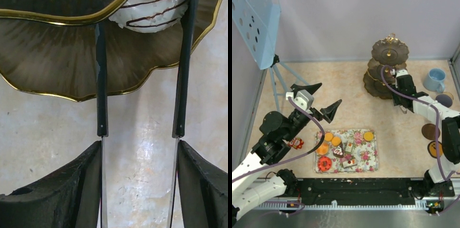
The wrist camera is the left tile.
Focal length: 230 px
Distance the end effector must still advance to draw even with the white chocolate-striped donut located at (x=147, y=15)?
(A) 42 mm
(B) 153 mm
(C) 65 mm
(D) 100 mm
C
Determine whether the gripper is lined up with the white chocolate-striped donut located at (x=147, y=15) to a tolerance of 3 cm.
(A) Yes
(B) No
B
